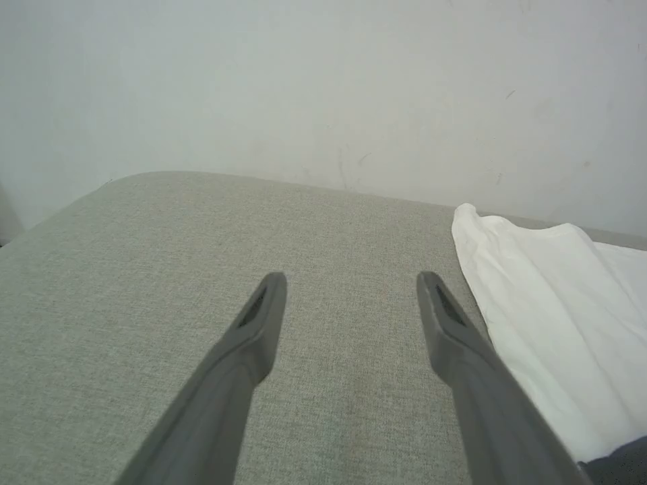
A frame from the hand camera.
If I'm looking through this camera, how far away is the white hem near 541,297, in cm? Format: JSON
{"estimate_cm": 24.8}

If I'm looking through this camera, how far away is the pale wall near 366,88, in cm? Format: JSON
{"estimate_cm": 48.0}

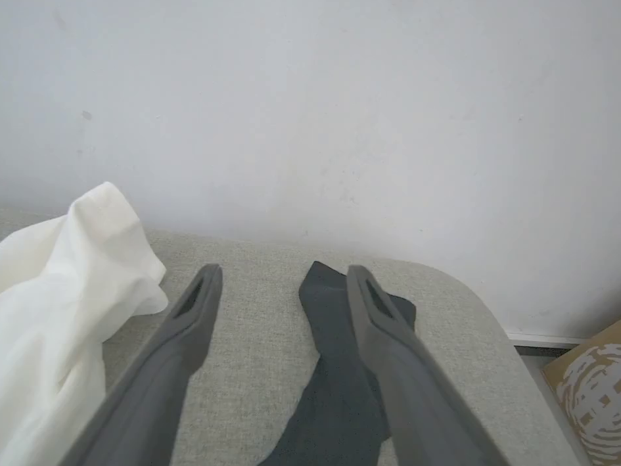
If I'm looking through this camera, how far away is the stretched sleeve near 338,378, in cm? Format: JSON
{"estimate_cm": 22.1}

If I'm looking through this camera, how far away is the white cloth near 29,292, in cm? Format: JSON
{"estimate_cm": 17.1}

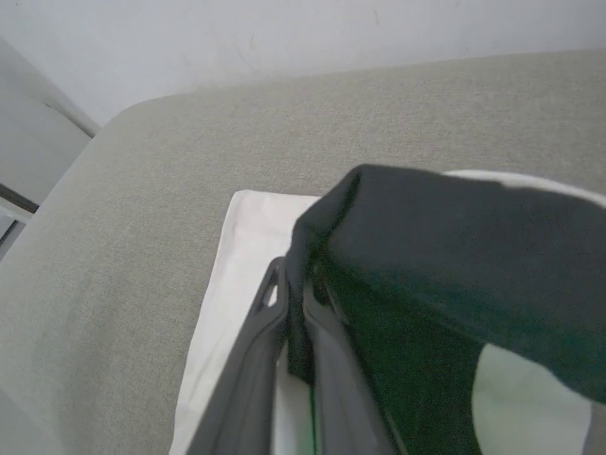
If I'm looking through this camera, how far away is point 238,317, in cm? Format: JSON
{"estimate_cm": 22.1}

If I'm looking through this camera, how far away is point 146,115, in cm? Format: JSON
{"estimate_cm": 51.0}

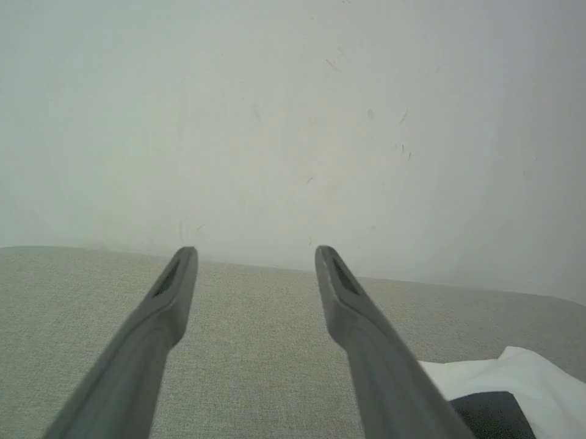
If I'm looking through this camera, how far away is point 318,163, in cm? Format: JSON
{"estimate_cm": 56.6}

If I'm looking through this camera, how far away is point 408,100, in cm? Format: JSON
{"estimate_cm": 54.3}

